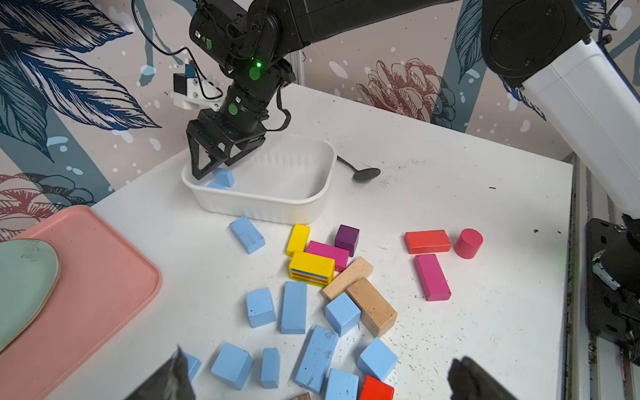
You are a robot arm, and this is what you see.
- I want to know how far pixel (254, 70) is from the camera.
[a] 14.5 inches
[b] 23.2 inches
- a
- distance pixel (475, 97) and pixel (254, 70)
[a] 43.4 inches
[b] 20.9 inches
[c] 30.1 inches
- b
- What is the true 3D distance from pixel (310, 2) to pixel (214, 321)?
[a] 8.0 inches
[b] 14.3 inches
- b
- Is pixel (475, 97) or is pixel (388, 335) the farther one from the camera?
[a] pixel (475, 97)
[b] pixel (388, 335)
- a
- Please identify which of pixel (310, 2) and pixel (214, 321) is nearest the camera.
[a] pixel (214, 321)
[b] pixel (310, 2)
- b
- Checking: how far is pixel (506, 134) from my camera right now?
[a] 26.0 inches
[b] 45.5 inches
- a
